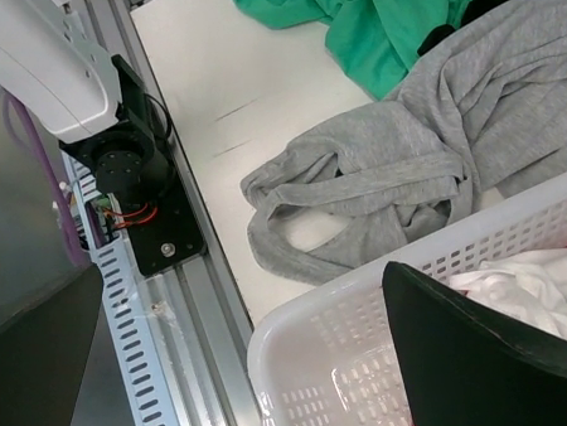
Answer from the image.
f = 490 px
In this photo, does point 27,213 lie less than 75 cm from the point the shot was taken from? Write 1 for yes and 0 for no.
1
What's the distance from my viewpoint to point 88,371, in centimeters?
44.8
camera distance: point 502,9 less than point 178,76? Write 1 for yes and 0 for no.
1
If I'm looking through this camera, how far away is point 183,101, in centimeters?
54.0
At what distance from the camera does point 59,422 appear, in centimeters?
11.5
